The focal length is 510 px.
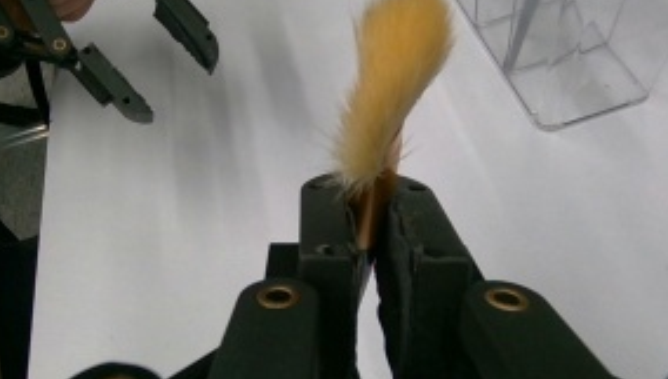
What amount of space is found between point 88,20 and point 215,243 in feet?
0.776

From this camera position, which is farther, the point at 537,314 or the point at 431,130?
the point at 431,130

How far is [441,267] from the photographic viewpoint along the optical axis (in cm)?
7.4

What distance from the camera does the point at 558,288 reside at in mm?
228

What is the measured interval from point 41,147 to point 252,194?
115.3 centimetres

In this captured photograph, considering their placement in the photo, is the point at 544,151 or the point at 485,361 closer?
the point at 485,361

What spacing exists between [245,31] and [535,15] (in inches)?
7.66

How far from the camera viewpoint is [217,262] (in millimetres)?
265

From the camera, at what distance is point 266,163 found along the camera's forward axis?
29.0 cm

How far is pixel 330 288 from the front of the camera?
3.02 inches

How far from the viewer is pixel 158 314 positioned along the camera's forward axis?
25.6 centimetres

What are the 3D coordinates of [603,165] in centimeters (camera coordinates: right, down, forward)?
(13.1, -1.2, 25.4)

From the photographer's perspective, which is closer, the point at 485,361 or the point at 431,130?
the point at 485,361

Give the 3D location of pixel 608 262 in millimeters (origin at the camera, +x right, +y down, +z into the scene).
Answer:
(120, 32, 230)

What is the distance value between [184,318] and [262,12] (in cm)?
21.6

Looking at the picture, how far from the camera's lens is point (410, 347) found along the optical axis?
0.077 meters

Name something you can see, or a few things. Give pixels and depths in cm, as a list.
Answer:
- container [586,5]: 19.5 cm
- orange bristles [396,83]: 7.6 cm

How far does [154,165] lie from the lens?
0.997 ft
